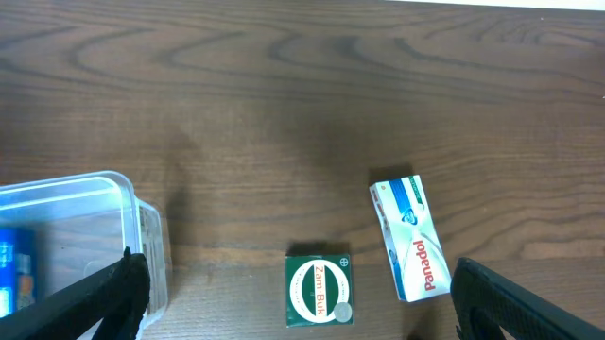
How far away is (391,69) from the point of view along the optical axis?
0.391 m

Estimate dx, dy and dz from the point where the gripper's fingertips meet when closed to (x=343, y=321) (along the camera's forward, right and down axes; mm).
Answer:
(186, 41, 106)

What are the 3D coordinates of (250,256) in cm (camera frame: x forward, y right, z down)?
(31.4, -5.1, 9.0)

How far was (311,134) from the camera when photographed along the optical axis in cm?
35.7

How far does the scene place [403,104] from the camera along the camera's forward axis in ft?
1.244

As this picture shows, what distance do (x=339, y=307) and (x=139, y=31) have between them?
1.273 feet

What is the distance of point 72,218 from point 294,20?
0.343 metres

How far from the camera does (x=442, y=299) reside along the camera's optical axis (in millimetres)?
319

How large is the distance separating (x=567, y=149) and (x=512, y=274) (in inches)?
7.17

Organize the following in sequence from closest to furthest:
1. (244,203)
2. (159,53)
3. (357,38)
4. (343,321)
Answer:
(343,321)
(244,203)
(159,53)
(357,38)

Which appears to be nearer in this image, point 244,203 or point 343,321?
point 343,321

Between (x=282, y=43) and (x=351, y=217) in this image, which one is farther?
(x=282, y=43)

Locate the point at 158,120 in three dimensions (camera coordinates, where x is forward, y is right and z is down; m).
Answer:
(0.344, -0.159, -0.054)

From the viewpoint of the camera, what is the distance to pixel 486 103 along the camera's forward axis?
39.1cm

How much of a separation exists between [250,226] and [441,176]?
22.7cm

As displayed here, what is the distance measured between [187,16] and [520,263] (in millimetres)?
491

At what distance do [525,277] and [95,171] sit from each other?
0.480m

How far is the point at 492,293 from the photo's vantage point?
0.076 meters

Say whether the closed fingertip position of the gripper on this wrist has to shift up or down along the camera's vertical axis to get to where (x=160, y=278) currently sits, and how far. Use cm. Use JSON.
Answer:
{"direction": "down", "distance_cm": 6.6}

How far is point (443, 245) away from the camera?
336mm

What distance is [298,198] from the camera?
13.18 inches

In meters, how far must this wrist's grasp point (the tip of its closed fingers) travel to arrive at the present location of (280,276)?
0.230

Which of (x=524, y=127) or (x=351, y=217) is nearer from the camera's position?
(x=351, y=217)

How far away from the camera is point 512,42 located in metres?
0.422

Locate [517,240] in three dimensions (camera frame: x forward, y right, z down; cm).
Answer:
(34.5, 24.8, 8.2)

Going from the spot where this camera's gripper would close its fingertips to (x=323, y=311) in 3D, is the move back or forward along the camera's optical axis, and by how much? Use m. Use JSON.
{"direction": "forward", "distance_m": 0.186}

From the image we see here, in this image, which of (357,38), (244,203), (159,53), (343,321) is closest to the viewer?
(343,321)
